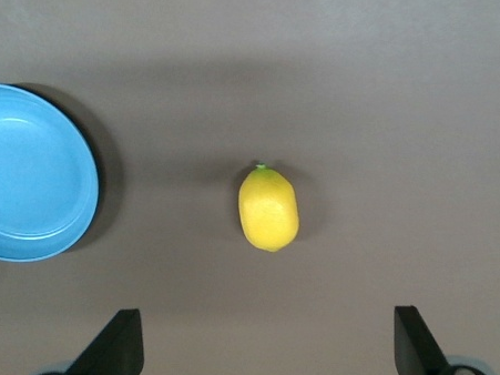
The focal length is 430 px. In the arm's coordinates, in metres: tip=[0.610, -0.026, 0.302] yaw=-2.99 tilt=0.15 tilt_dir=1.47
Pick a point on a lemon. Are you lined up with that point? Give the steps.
Lemon: at (266, 194)
Going straight down, the gripper lands at: (295, 139)
Gap right in the picture ~ -0.027 m
Gap up in the picture ~ -0.042 m
Picture right, in the arm's axes = (cos(yaw), sin(yaw)) = (cos(-2.99), sin(-2.99)) = (-0.989, -0.151)
Picture up, in the arm's axes = (-sin(yaw), cos(yaw)) = (0.151, -0.989)
Move = gap right * picture right + gap up * picture up = -0.027 * (-0.989, -0.151) + (-0.042) * (0.151, -0.989) = (0.020, 0.046) m
Goal = tip + move = (0.610, -0.026) + (0.020, 0.046) = (0.630, 0.020) m
Length of the move = sqrt(0.020**2 + 0.046**2) = 0.050 m
Lined up (within 0.02 m)? 0.050 >= 0.02, so no
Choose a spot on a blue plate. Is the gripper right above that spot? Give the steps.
Blue plate: at (18, 165)
Going straight down, the gripper lands at: (295, 139)
Gap right in the picture ~ -0.304 m
Gap up in the picture ~ -0.026 m
Picture right, in the arm's axes = (cos(yaw), sin(yaw)) = (cos(-2.99), sin(-2.99)) = (-0.989, -0.151)
Picture up, in the arm's axes = (-sin(yaw), cos(yaw)) = (0.151, -0.989)
Move = gap right * picture right + gap up * picture up = -0.304 * (-0.989, -0.151) + (-0.026) * (0.151, -0.989) = (0.297, 0.072) m
Goal = tip + move = (0.610, -0.026) + (0.297, 0.072) = (0.907, 0.046) m
Length of the move = sqrt(0.297**2 + 0.072**2) = 0.306 m
Lined up (within 0.02 m)? 0.306 >= 0.02, so no
